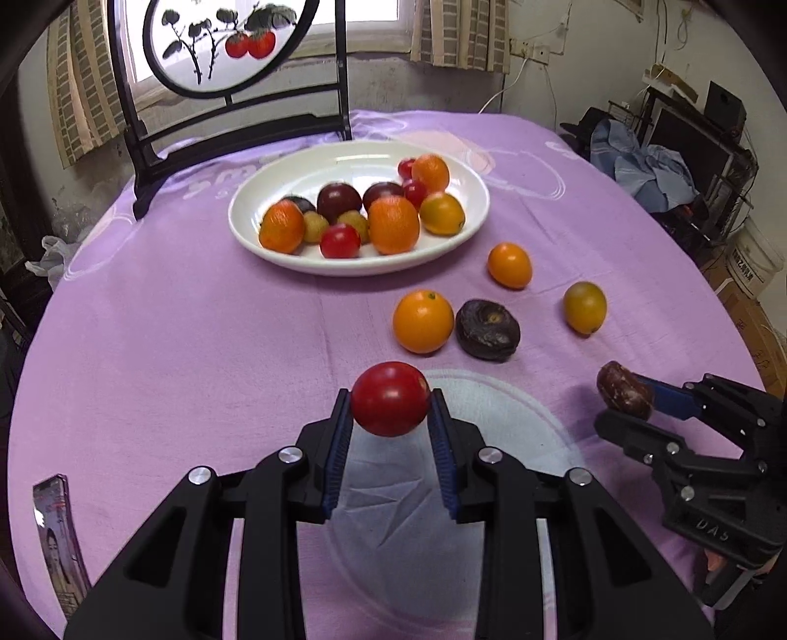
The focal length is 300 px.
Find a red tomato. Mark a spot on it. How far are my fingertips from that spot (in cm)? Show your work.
Where the fingertips would meet: at (388, 403), depth: about 13.1 cm
Red tomato: at (390, 398), depth: about 10.3 cm
Forward = object depth - fingertip depth = 10.3 - 13.1 = -2.8 cm
Right of the fingertips: about 0.1 cm
Down from the fingertips: about -0.9 cm
Distance = sqrt(forward^2 + right^2 + down^2) = sqrt((-2.8)^2 + 0.1^2 + (-0.9)^2) = 2.9 cm
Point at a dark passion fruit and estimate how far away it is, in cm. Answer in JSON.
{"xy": [487, 329], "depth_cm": 18.3}
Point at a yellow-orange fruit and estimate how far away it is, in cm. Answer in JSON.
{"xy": [584, 307], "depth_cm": 19.0}
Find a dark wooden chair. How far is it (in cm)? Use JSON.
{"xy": [236, 133], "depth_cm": 35.1}
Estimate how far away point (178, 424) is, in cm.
15.8
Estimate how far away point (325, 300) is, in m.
0.221
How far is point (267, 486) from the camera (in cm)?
6.4
